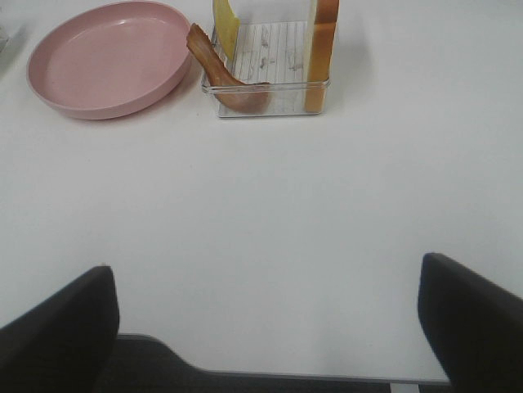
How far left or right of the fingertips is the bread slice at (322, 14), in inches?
2.3 inches to the right

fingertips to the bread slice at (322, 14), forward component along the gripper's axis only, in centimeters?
27.9 centimeters

